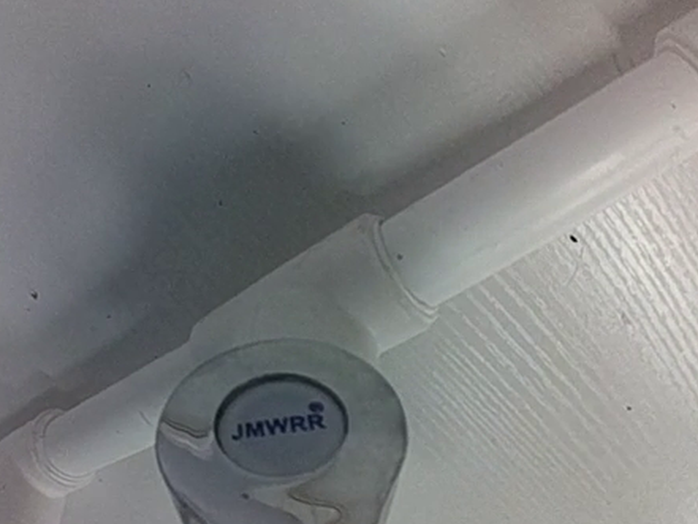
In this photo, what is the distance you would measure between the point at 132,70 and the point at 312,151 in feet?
0.200

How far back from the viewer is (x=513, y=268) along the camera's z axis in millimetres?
141

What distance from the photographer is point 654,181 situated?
4.94 inches

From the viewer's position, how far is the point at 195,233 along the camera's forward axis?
0.513 ft

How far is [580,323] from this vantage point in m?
0.142

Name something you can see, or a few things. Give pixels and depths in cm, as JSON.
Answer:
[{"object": "white tee fitting", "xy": [309, 290], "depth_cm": 12.6}, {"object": "chrome faucet", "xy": [280, 440], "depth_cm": 7.6}]

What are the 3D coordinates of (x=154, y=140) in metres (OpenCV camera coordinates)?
(-0.057, -0.036, 0.150)

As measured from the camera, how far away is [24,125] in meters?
0.157

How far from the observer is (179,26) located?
13.8cm

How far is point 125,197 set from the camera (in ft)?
0.517

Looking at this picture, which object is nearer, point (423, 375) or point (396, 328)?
point (396, 328)

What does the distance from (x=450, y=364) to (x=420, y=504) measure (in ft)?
0.184

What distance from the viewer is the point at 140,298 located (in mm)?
168

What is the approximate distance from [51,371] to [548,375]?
7.10 inches

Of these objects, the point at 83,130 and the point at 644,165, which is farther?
the point at 83,130

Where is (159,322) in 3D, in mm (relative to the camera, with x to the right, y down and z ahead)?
(-62, 20, 169)

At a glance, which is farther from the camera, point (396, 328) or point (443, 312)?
point (443, 312)
